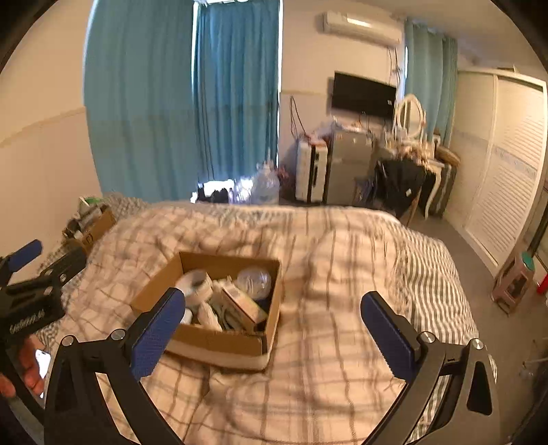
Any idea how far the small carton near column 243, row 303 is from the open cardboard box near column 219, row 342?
The distance is about 0.10 meters.
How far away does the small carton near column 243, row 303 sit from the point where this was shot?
I'd say 0.34 meters.
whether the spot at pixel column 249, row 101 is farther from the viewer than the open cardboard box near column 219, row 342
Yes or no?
Yes
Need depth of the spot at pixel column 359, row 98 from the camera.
Around 1.83 meters.
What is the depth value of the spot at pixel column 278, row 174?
Close to 2.11 meters.
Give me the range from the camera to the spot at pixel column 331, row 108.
Around 1.97 meters.
